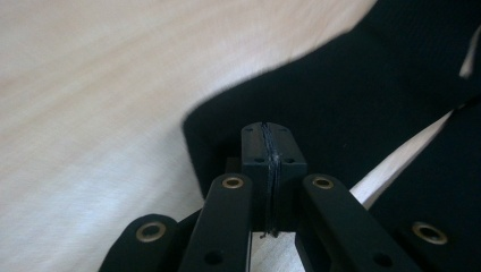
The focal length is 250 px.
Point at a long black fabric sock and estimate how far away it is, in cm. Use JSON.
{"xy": [354, 98], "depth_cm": 14.8}
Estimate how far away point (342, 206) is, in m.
0.06
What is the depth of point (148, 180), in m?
0.12
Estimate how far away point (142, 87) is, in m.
0.14
